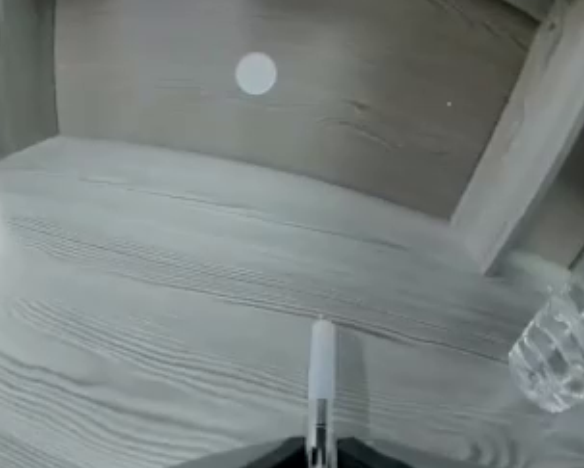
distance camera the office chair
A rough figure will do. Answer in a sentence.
I don't see any office chair in this image.
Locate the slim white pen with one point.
(320, 374)
